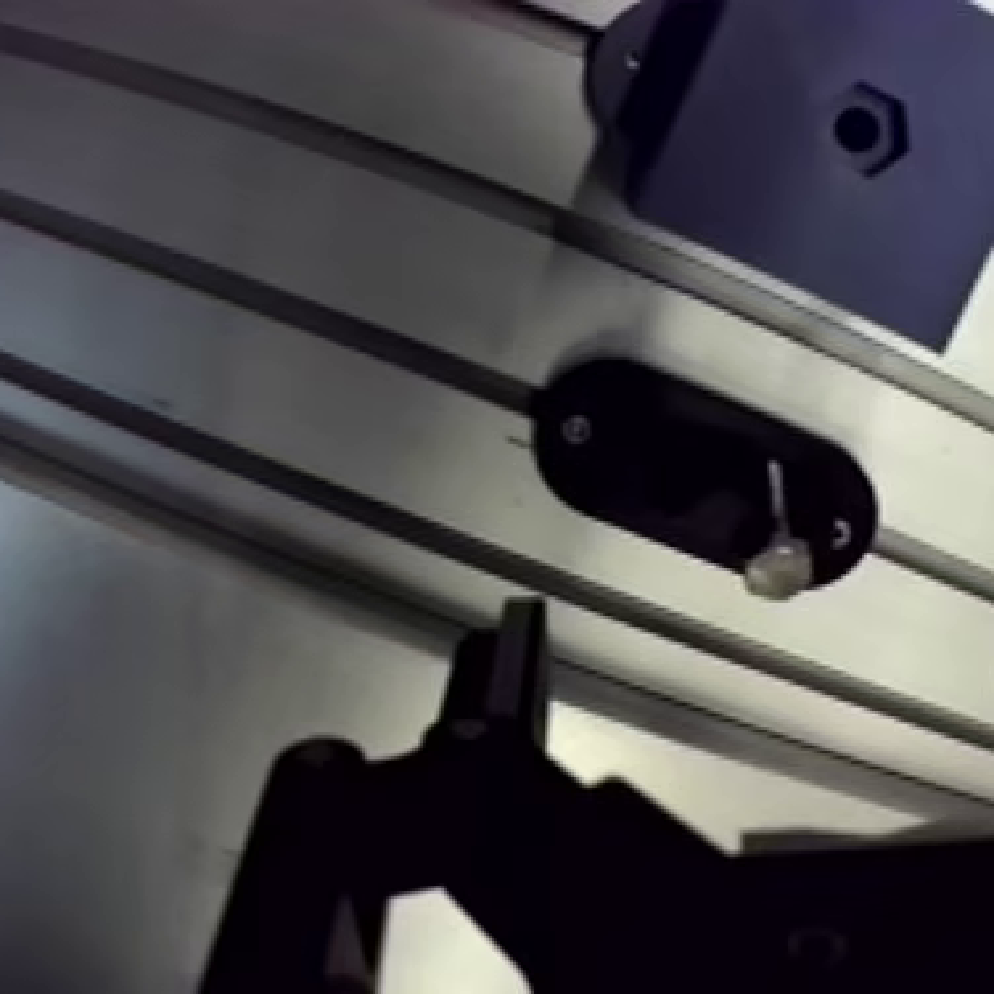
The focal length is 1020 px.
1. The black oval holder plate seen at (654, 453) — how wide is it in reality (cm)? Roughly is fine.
4cm
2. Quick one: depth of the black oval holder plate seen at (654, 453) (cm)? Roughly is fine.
28cm
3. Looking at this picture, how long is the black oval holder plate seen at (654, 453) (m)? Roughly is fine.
0.10m
